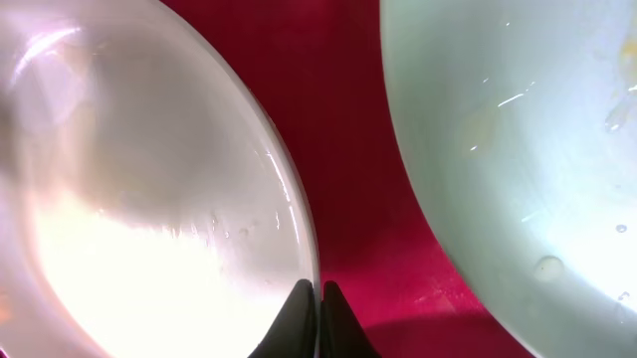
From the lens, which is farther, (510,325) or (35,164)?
(35,164)

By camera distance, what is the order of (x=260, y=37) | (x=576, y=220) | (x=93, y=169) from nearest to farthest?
(x=576, y=220) < (x=260, y=37) < (x=93, y=169)

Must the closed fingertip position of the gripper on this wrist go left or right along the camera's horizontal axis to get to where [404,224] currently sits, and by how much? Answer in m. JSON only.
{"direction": "right", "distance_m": 0.028}

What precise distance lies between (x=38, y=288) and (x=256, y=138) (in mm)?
149

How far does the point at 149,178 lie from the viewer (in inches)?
5.00

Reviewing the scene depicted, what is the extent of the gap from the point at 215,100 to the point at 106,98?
0.050 metres

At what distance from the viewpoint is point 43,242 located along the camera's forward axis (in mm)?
158

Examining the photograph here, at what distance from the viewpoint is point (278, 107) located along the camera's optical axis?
0.346 ft

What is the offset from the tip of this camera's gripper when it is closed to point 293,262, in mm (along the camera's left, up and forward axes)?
(8, 6, 17)

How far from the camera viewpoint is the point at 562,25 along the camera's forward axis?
69 mm

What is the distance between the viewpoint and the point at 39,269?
0.160 meters

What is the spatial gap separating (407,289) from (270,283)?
0.048 meters

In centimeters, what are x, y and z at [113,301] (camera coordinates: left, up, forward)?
(9.5, -5.9, 15.1)

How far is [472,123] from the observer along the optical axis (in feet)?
0.264

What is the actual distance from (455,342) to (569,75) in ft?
0.274

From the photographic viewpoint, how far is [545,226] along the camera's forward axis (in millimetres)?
82

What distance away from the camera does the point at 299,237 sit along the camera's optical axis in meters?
0.110

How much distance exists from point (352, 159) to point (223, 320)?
85 mm

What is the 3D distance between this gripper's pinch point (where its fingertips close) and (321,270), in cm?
2.0

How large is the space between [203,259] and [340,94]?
0.082 metres

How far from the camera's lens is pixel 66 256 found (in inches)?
6.10

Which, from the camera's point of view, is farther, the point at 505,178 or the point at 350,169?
the point at 350,169

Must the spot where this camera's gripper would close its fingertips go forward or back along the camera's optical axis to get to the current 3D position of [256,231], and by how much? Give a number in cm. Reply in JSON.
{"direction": "forward", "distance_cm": 2.0}

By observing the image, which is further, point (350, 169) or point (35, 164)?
point (35, 164)

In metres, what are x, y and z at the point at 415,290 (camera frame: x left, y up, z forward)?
(-0.032, -0.037, 0.104)

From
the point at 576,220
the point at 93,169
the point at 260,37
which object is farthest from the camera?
the point at 93,169

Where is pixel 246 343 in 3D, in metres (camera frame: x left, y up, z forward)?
(0.027, -0.066, 0.128)
